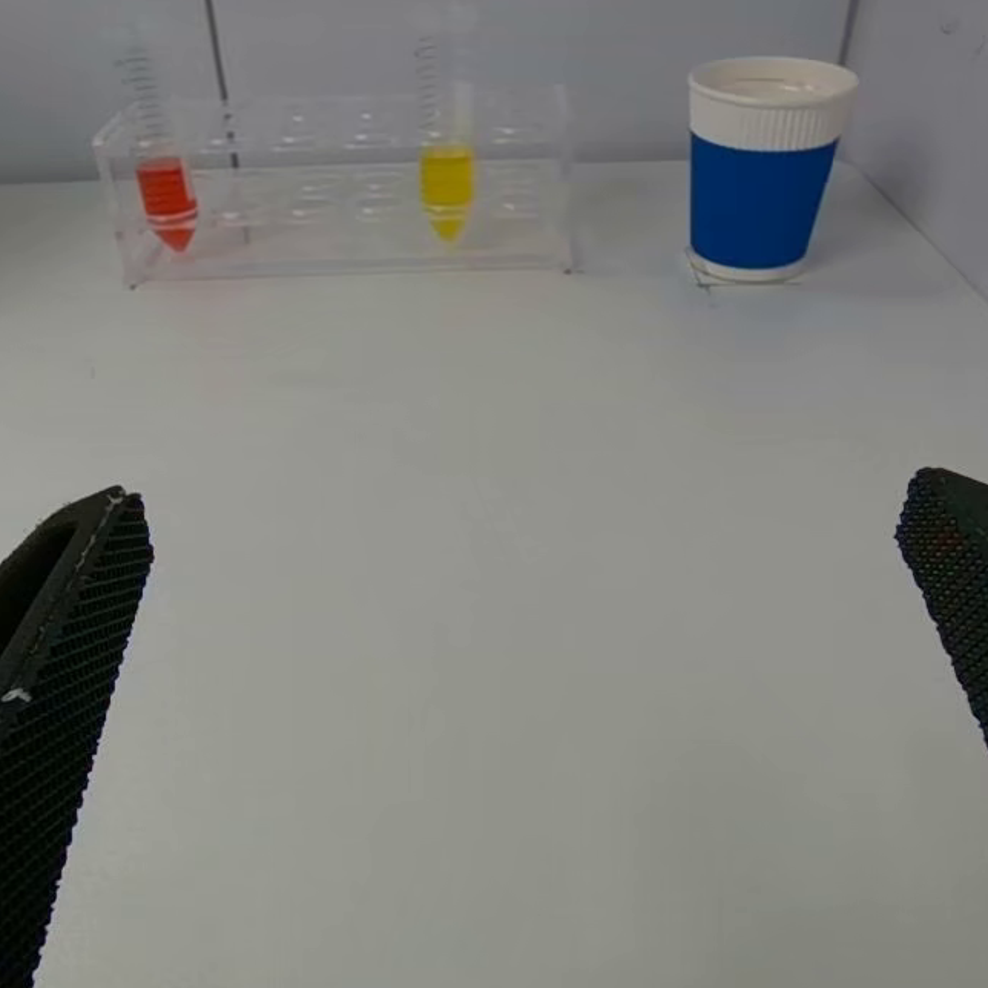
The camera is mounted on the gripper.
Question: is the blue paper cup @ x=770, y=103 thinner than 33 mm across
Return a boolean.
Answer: false

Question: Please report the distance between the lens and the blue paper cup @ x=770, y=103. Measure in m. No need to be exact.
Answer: I'd say 0.44 m.

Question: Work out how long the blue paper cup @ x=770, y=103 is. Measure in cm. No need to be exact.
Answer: Around 11 cm, longest side.

